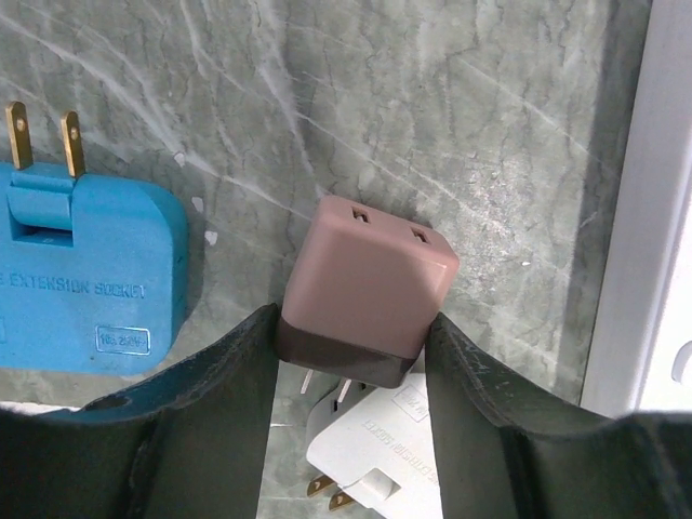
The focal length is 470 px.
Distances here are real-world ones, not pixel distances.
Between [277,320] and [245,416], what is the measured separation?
0.201 feet

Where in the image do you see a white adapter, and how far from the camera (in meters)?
[376, 443], 0.156 meters

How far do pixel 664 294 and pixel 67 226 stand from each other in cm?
16.4

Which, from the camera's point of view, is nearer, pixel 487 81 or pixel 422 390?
pixel 422 390

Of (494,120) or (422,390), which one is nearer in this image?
(422,390)

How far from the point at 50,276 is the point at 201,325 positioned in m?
0.04

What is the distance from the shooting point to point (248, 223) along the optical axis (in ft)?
0.47

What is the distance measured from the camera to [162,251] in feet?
0.42

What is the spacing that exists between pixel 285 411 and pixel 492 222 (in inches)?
3.62

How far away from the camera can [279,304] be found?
15.2 cm

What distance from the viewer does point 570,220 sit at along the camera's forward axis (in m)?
0.15

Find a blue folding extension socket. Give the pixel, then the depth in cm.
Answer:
(47, 270), 12.7 cm

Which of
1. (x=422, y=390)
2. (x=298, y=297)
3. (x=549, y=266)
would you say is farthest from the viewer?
(x=549, y=266)

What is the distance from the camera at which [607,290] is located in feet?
0.50

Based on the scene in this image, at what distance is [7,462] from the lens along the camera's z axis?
1.31 inches

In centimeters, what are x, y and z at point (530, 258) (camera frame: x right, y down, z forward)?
(6.2, 0.0, 15.2)

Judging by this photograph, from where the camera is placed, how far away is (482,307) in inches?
6.24

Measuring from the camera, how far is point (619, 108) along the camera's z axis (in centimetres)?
13.5

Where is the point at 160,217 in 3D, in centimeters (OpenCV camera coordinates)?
(-4.8, -1.1, 12.5)
